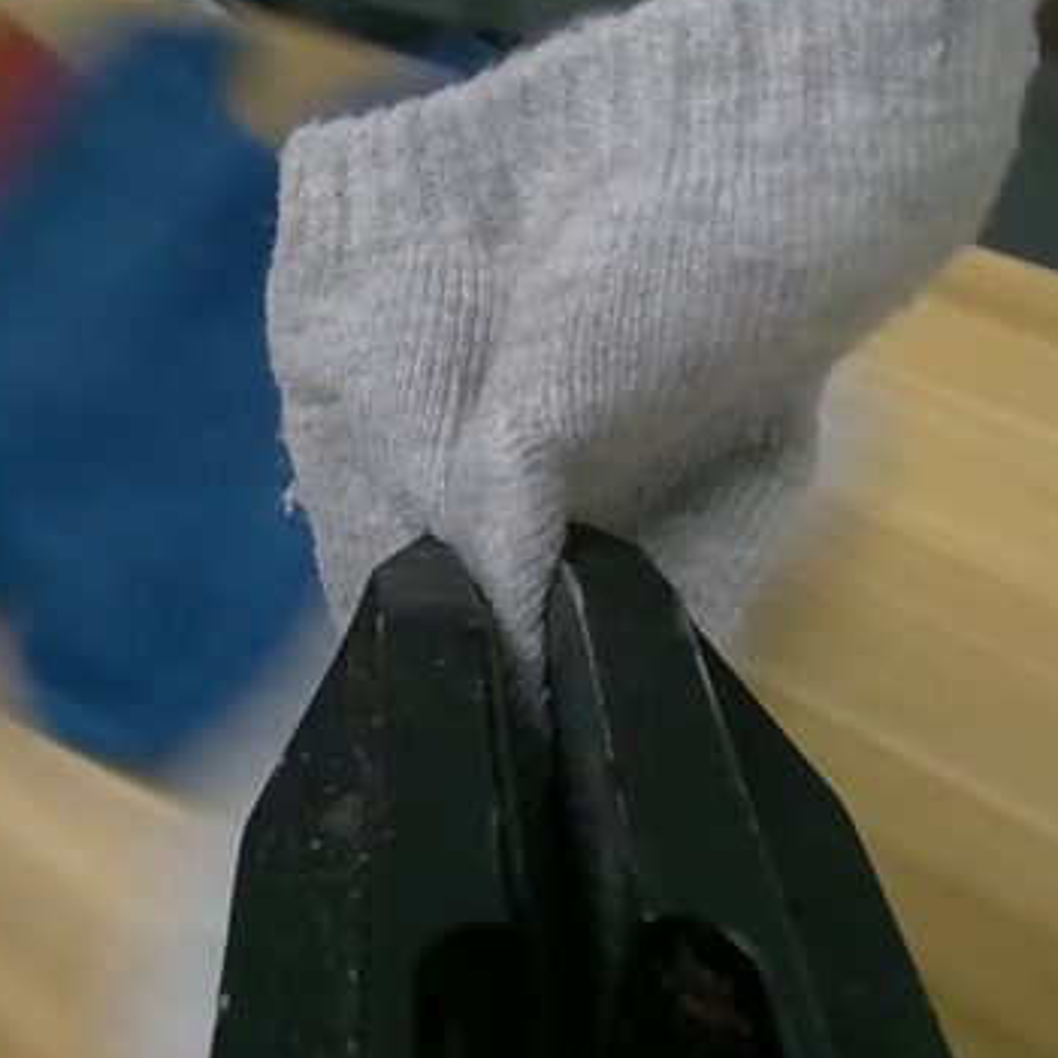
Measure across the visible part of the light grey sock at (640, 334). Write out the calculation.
Physical span ≈ 6.0 cm
Edge pixels: (289, 446), (978, 228)
Span in pixels = sqrt((978 - 289)^2 + (446 - 228)^2) = 723 px
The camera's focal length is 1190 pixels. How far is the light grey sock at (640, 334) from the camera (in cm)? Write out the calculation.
Depth = focal length * physical span / span in pixels = 1190 * 6.0 / 723 = 9.9 cm
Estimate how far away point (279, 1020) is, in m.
0.055
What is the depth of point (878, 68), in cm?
8.2
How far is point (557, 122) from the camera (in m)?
0.098
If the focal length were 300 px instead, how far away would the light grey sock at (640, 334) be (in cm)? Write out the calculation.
Depth = focal length * physical span / span in pixels = 300 * 6.0 / 723 = 2.5 cm
